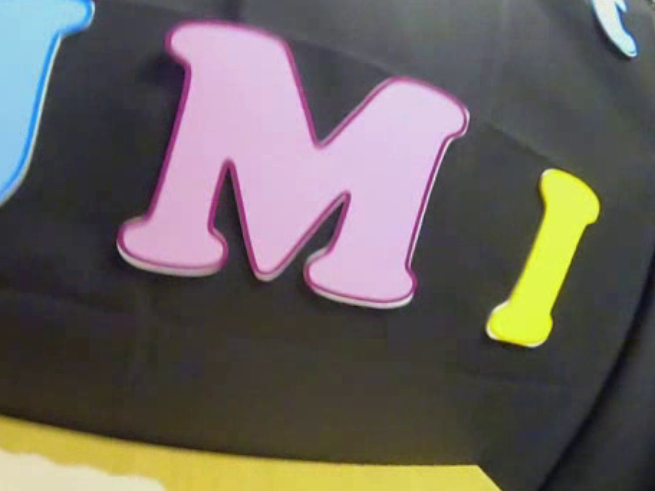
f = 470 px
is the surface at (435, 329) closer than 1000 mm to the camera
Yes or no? yes
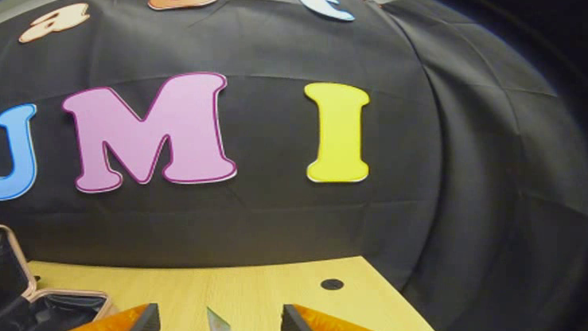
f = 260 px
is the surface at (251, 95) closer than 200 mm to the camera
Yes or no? no
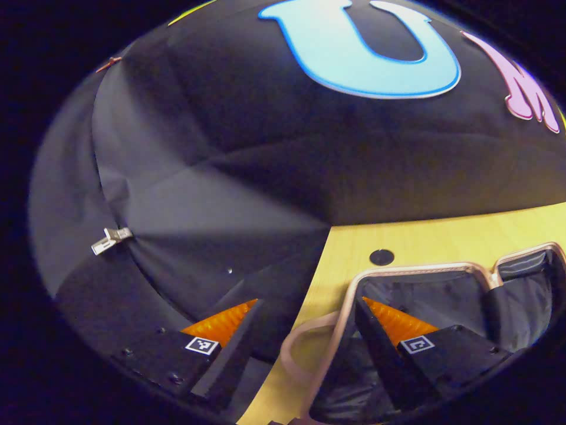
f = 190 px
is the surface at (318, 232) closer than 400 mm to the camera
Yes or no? no
